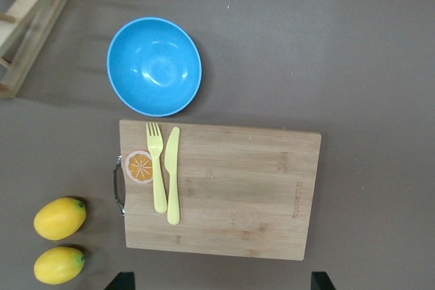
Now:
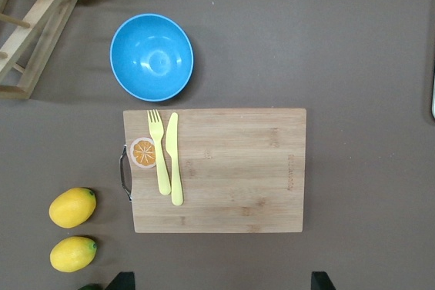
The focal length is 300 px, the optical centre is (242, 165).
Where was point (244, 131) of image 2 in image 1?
[251, 153]
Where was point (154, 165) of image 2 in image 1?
[150, 180]
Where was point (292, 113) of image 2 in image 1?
[305, 138]
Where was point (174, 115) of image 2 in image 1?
[175, 129]
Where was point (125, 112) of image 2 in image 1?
[121, 122]
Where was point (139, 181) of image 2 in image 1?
[134, 196]
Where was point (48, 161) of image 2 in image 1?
[35, 166]
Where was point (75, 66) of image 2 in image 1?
[68, 65]
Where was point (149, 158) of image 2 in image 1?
[146, 173]
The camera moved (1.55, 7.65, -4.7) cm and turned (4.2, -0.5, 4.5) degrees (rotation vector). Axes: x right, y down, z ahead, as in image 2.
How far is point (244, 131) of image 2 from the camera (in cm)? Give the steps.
In image 1: (251, 153)
Lens distortion: small
With the camera's turn undone = (251, 153) rotated by (-4.2, 0.5, -4.5) degrees = (254, 174)
Disparity in y = 174 − 131 = 43 px
Pixels from centre = 174 − 165 = 9 px
Depth = (focal length × move down − pixels from centre × move ahead) / disparity = (300 × 7.65 − 9 × (-4.7)) / 43 = (2295 − (-42.3)) / 43 = 2337.3 / 43 = 54.4 cm
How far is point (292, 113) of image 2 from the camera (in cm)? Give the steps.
In image 1: (305, 138)
Lens distortion: small
With the camera's turn undone = (305, 138) rotated by (-4.2, 0.5, -4.5) degrees = (306, 155)
Disparity in y = 155 − 113 = 42 px
Pixels from centre = 155 − 165 = -10 px
Depth = (focal length × move down − pixels from centre × move ahead) / disparity = (300 × 7.65 − (-10) × (-4.7)) / 42 = (2295 − 47) / 42 = 2248 / 42 = 53.5 cm
